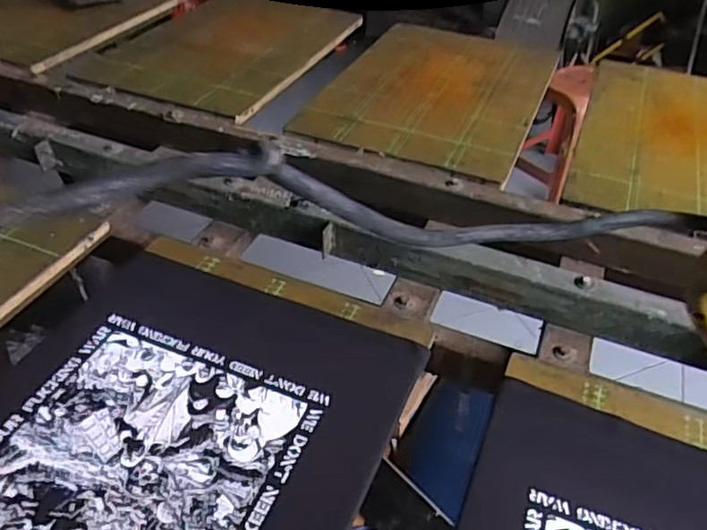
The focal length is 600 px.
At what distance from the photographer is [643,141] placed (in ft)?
3.49

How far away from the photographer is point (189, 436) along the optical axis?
1.909ft

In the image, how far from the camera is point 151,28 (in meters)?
1.34

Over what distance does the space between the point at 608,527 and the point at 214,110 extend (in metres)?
0.90

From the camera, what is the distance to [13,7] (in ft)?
4.44

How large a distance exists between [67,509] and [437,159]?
0.71 meters

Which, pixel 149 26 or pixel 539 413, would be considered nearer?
pixel 539 413

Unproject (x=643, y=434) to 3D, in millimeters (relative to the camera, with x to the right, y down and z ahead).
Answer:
(299, 175, 614)

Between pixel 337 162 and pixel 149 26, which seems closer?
pixel 337 162

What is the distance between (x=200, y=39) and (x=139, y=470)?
1000mm

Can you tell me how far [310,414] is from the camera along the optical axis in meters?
0.60

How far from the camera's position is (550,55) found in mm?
1301

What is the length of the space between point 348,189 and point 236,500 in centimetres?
49.8

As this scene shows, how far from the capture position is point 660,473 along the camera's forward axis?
0.61 meters

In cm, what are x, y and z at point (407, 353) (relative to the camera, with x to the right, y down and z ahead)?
(5.9, 9.6, 65.3)

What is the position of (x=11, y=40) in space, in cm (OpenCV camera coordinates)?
(-72.1, -47.2, 125.6)

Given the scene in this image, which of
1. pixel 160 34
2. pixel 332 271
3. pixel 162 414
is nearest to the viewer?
pixel 162 414

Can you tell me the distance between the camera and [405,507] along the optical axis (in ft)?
3.45

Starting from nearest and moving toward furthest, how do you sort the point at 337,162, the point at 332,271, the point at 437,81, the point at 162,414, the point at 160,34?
1. the point at 162,414
2. the point at 337,162
3. the point at 332,271
4. the point at 437,81
5. the point at 160,34

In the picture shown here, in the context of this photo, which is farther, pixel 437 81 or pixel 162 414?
pixel 437 81

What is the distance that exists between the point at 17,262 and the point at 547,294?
659mm

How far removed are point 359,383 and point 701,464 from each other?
35.2 cm

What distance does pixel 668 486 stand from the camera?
0.61 metres
